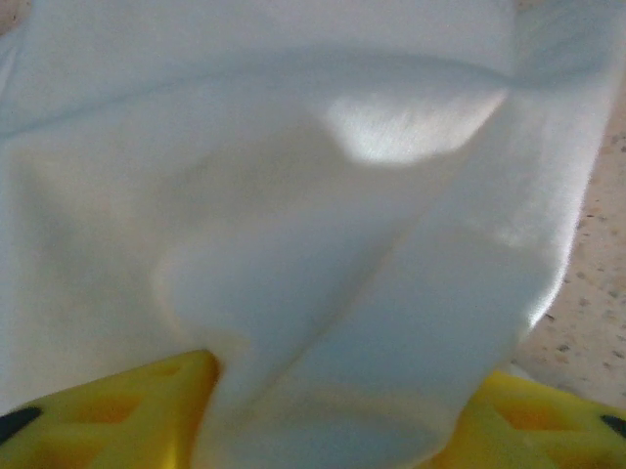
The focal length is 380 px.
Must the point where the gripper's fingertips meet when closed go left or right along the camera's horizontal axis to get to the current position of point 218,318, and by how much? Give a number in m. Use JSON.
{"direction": "left", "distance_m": 0.023}

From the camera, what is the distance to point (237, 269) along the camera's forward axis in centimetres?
9.0

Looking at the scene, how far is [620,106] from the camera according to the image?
109mm

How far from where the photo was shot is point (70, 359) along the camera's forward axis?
10.6cm

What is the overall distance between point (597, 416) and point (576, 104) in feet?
0.239

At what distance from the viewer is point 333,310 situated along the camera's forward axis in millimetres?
81

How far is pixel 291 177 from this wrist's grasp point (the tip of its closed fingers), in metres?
0.049

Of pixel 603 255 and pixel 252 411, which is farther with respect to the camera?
pixel 603 255

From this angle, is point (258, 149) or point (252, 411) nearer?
point (252, 411)

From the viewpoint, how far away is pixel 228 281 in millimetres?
89

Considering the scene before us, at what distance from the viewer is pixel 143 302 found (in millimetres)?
102

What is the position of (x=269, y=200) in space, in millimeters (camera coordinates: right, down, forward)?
(-11, -9, 98)

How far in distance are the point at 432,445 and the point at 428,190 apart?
0.180 ft

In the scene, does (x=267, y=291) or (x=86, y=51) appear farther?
(x=86, y=51)

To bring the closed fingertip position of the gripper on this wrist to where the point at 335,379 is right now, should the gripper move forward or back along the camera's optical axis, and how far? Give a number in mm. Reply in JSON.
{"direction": "back", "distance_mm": 26}

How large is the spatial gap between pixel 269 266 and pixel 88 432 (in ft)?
0.149

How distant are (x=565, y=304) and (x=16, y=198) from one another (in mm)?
165

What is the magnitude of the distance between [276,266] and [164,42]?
8.4 cm

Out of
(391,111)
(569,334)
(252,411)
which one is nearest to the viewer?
(252,411)

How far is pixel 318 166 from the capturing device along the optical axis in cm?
9.6

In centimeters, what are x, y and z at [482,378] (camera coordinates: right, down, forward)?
(3.3, 2.8, 7.4)

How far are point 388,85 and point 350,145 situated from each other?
0.062ft

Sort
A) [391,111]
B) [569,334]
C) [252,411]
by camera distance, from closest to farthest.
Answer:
[252,411], [391,111], [569,334]

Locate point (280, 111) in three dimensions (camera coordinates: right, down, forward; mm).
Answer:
(-8, -31, 96)

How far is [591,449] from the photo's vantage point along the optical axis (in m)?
0.057

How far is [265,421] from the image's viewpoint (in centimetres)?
6.8

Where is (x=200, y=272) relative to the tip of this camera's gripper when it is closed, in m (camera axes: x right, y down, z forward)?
(-0.029, -0.025, 0.000)
